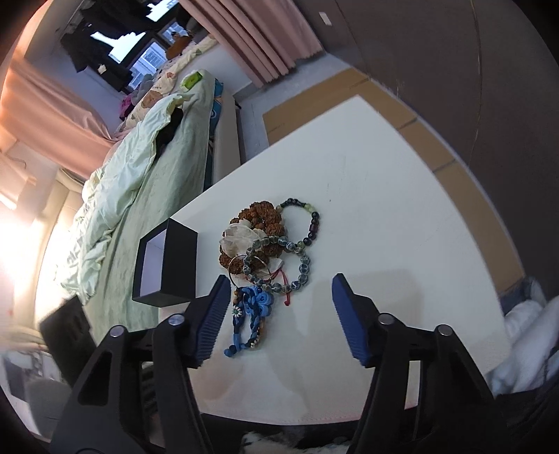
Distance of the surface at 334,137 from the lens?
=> 10.3 inches
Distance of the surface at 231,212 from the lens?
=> 12.3 inches
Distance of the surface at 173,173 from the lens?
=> 22.0 inches
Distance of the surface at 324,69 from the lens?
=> 46.1 inches
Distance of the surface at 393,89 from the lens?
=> 29.4 inches
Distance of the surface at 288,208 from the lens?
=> 10.1 inches
